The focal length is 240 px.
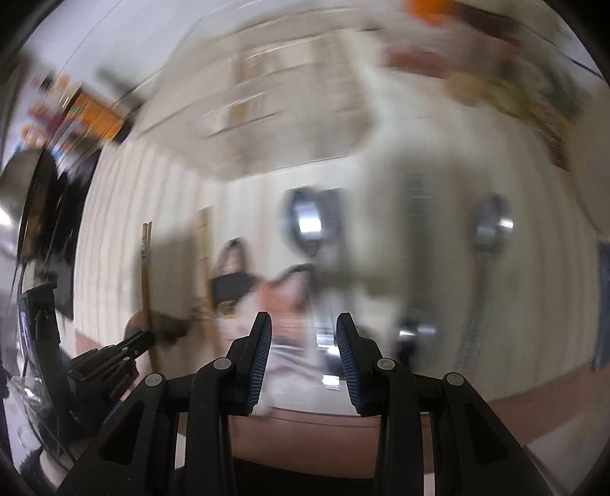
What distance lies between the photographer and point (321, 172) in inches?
7.70

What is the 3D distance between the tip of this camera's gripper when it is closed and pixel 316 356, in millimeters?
63

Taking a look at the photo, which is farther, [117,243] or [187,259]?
[117,243]

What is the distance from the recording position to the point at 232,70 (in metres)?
0.251

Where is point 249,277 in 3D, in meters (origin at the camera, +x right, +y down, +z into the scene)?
(-0.047, 0.015, 0.201)

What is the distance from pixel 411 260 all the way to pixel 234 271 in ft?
0.491

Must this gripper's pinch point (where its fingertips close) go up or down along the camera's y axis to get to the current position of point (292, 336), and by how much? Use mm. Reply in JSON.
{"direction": "down", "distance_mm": 25}

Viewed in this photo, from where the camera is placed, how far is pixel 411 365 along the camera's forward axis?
0.155 m

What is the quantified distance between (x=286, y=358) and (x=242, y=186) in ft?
0.528

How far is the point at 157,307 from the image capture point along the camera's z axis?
0.229 metres

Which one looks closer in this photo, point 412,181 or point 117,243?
point 412,181

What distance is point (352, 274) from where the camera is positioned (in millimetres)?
179

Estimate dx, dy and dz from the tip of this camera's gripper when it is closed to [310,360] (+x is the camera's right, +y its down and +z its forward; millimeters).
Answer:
(5, 44, 49)

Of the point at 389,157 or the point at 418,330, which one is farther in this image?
the point at 389,157

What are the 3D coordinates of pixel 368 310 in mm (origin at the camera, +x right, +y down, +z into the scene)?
(50, 38, 172)

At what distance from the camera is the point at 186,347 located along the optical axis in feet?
0.693

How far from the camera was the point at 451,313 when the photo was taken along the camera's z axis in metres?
0.153

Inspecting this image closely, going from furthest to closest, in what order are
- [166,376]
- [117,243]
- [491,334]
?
[117,243] > [166,376] > [491,334]

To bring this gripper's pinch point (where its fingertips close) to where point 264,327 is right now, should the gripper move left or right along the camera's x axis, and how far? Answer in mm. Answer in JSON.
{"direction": "left", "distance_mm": 19}

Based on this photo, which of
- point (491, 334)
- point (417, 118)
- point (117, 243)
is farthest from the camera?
point (117, 243)

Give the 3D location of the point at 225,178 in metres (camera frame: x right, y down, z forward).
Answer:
(-0.075, -0.079, 0.212)

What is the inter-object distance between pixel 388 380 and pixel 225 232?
0.616ft

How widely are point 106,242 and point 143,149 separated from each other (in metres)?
0.160

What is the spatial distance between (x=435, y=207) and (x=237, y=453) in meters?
0.305

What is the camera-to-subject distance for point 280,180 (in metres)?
0.205

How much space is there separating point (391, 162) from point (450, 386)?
175mm

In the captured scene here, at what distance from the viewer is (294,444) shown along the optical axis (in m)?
0.170
